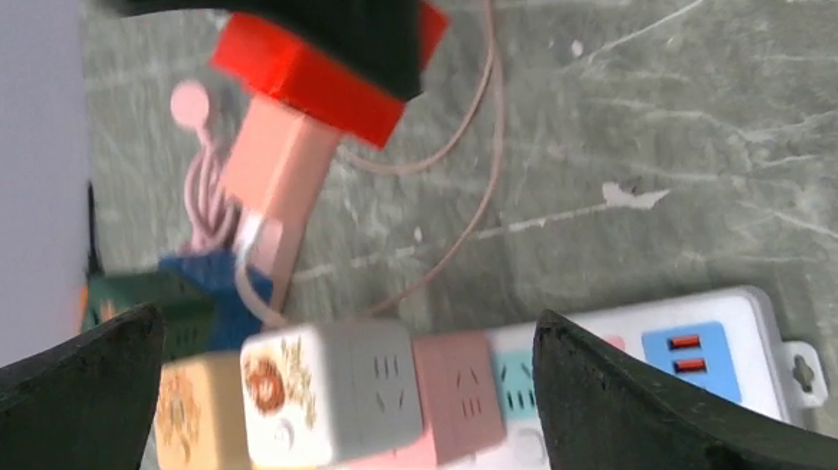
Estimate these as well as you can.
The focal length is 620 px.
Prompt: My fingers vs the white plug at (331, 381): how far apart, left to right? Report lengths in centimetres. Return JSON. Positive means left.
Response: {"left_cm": 1}

